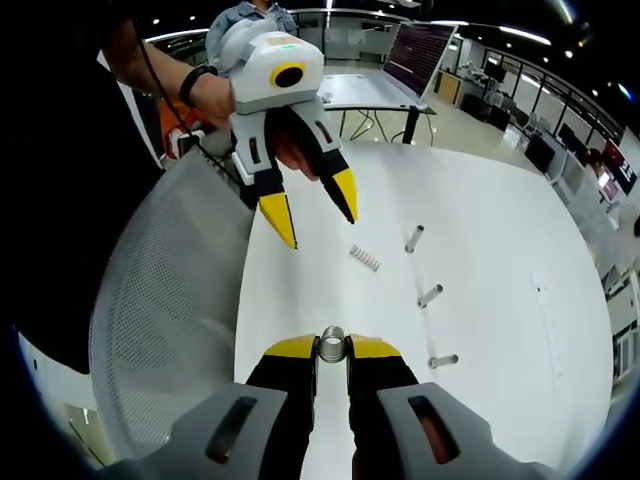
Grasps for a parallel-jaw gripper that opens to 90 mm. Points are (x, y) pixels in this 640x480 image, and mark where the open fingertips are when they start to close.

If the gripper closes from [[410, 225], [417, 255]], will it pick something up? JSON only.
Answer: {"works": true}

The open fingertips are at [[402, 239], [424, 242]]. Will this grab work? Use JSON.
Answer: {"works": true}

